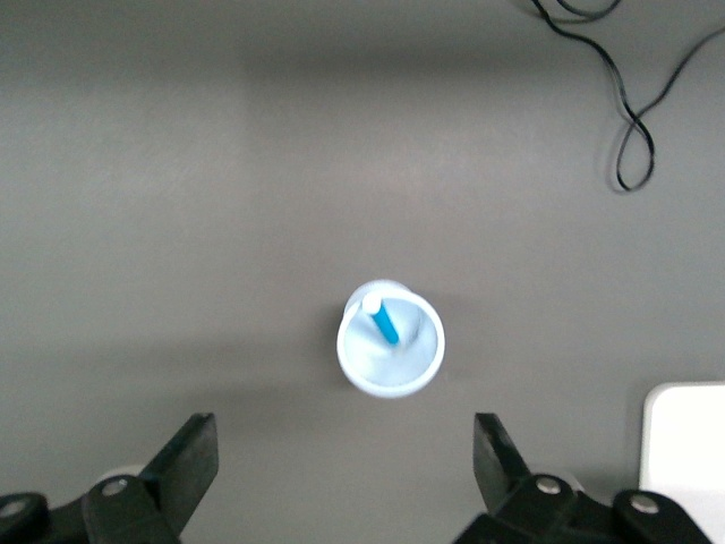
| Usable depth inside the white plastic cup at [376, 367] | 9 cm |
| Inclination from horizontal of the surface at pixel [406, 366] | 87 degrees |
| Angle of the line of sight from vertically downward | 6 degrees |
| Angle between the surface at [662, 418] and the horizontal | 1 degree |
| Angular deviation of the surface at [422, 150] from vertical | 90 degrees |
